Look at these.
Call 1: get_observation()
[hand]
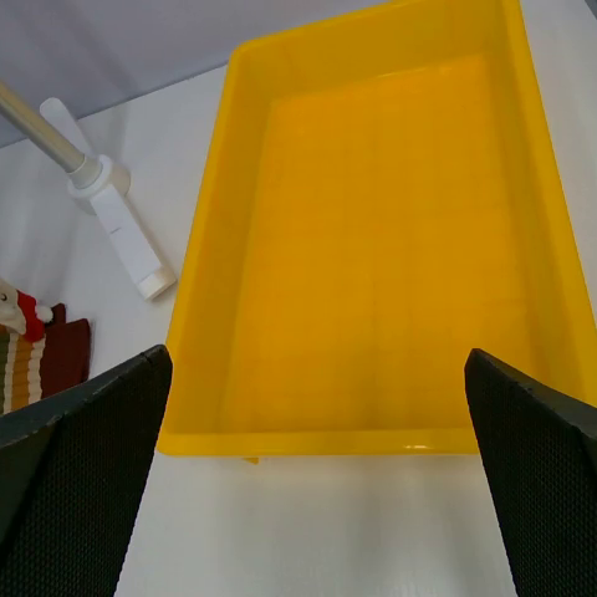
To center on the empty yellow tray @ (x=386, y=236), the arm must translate right.
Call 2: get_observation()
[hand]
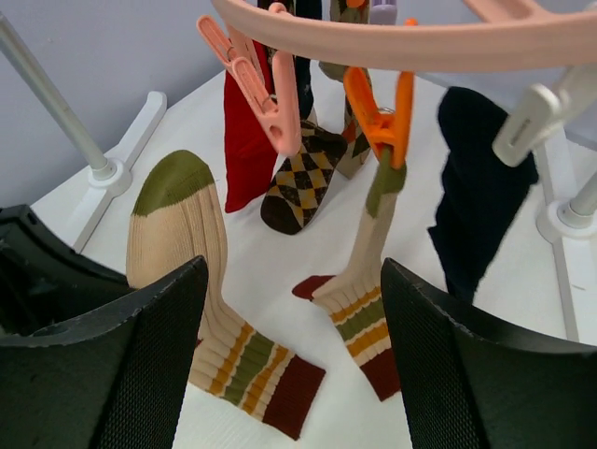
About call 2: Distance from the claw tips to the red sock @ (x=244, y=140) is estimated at 0.245 m.
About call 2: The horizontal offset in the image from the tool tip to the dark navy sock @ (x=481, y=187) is 0.099 m right.
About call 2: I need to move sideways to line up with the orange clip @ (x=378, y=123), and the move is 0.042 m right.
